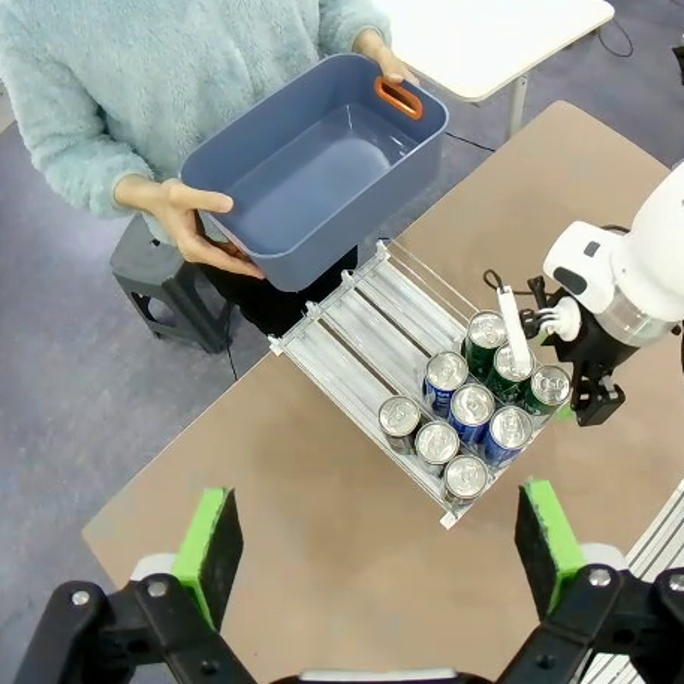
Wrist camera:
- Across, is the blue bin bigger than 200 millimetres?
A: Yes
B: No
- A
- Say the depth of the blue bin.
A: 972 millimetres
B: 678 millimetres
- B
